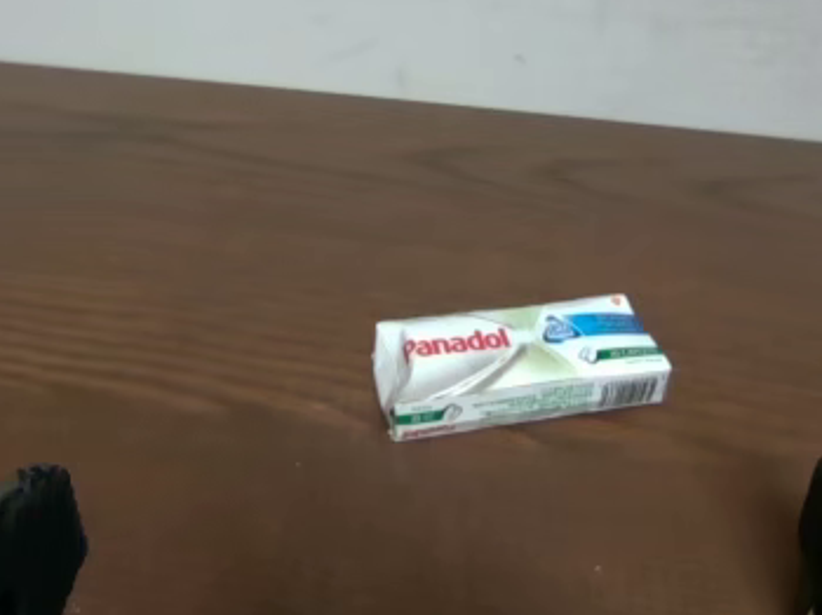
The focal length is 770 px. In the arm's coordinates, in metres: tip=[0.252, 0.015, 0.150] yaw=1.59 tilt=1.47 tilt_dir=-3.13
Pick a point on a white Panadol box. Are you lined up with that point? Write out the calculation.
White Panadol box: pixel (477, 369)
Spot straight below the gripper: below the image
Error right in the image ≈ 0.034 m
Error up in the image ≈ 0.175 m
Image right, in the arm's axes = (cos(yaw), sin(yaw)) = (cos(1.59), sin(1.59)) = (-0.019, 1.000)
Image up, in the arm's axes = (-sin(yaw), cos(yaw)) = (-1.000, -0.019)
Move = error right · image right + error up · image up = 0.034 · (-0.019, 1.000) + 0.175 · (-1.000, -0.019) = (-0.176, 0.031) m
Target = tip + move = (0.252, 0.015) + (-0.176, 0.031) = (0.076, 0.046) m
Length of the move = √((-0.176)² + 0.031²) = 0.179 m
Lined up (within 0.02 m)? 0.179 ≥ 0.02, so no
